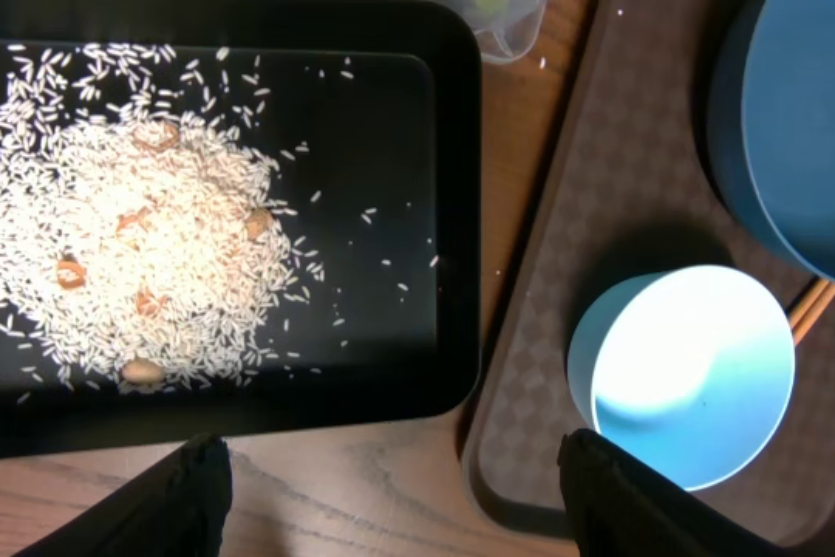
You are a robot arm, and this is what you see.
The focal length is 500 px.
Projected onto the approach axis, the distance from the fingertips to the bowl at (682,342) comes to 17.3 centimetres.
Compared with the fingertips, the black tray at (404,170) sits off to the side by 0.7 centimetres to the right.
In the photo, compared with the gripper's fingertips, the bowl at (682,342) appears higher.
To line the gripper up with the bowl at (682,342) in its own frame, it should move 16.9 centimetres to the right and 8.8 centimetres down.
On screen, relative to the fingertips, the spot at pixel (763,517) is lower.
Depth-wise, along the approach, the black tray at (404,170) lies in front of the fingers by 18.7 centimetres.
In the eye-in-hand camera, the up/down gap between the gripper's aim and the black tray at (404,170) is 0.8 centimetres up.
